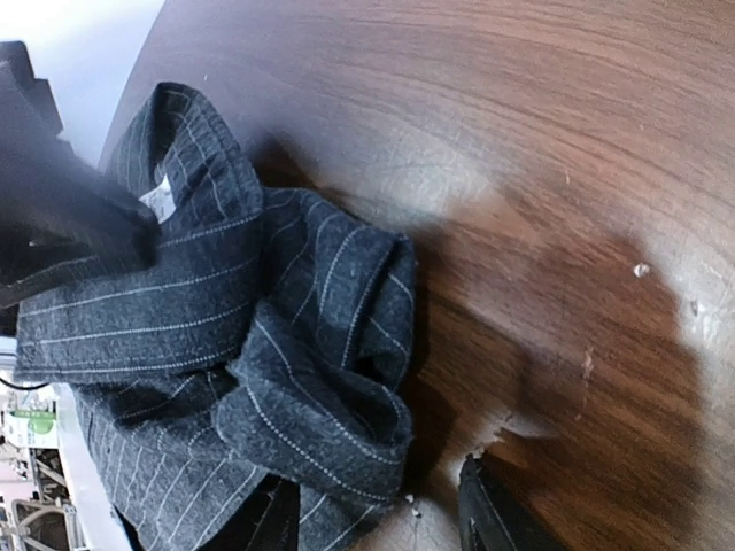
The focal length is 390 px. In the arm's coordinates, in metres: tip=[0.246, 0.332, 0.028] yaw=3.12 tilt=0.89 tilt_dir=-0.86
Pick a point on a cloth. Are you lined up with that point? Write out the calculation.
Cloth: at (333, 379)
Going straight down, the gripper lands at: (379, 481)
Offset right in the picture ~ -0.002 m
Offset up in the picture ~ 0.029 m
Picture right, in the arm's axes = (cos(yaw), sin(yaw)) = (cos(3.12), sin(3.12)) = (-1.000, 0.022)
Picture up, in the arm's axes = (-sin(yaw), cos(yaw)) = (-0.022, -1.000)
Move = offset right * picture right + offset up * picture up = -0.002 * (-1.000, 0.022) + 0.029 * (-0.022, -1.000) = (0.001, -0.029) m
Goal = tip + move = (0.246, 0.332) + (0.001, -0.029) = (0.247, 0.303) m
Distance to move = sqrt(0.001**2 + (-0.029)**2) = 0.029 m
Lined up (within 0.02 m)? 0.029 >= 0.02, so no
